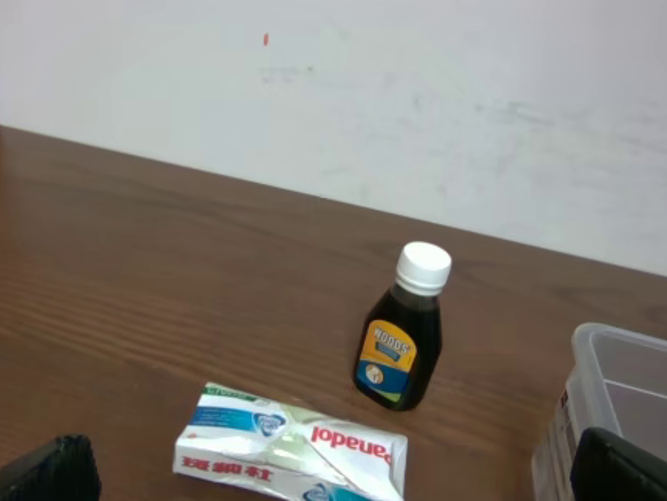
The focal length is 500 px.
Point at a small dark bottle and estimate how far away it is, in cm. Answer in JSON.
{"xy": [400, 347], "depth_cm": 31.4}
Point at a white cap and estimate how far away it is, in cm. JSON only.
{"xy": [420, 271], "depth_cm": 29.0}
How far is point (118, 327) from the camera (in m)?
0.370
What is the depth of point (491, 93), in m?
0.529
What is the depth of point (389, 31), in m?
0.520
